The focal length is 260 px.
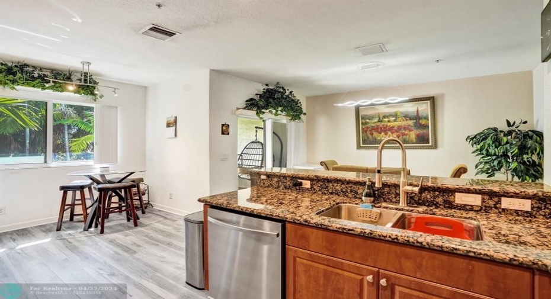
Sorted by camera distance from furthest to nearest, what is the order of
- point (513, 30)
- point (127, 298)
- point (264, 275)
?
1. point (513, 30)
2. point (127, 298)
3. point (264, 275)

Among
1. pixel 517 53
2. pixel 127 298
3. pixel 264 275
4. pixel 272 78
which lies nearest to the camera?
pixel 264 275

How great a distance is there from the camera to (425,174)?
16.5 ft

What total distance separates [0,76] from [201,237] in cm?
381

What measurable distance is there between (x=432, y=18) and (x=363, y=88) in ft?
10.2

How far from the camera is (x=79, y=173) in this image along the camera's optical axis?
3.56 metres

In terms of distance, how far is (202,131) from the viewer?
4.21 m

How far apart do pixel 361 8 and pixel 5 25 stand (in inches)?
133

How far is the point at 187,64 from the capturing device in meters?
3.84

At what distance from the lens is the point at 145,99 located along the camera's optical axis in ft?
17.4

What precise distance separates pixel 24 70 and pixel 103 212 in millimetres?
2324

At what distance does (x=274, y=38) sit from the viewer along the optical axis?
2.88 meters

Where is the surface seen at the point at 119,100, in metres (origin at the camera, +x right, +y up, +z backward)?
(-2.96, 0.93, -4.87)

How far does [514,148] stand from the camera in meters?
3.56

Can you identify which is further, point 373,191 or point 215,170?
point 215,170

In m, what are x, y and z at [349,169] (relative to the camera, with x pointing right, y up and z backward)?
(1.06, -0.28, -3.70)

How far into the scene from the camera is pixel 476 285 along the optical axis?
1.00m

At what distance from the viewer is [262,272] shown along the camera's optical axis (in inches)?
62.6

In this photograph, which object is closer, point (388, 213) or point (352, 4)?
point (388, 213)

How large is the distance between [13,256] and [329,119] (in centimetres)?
562

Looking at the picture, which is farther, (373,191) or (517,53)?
(517,53)

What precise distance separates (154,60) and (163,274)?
277cm

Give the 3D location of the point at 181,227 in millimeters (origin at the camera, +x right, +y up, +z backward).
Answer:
(-1411, -1175, -3861)
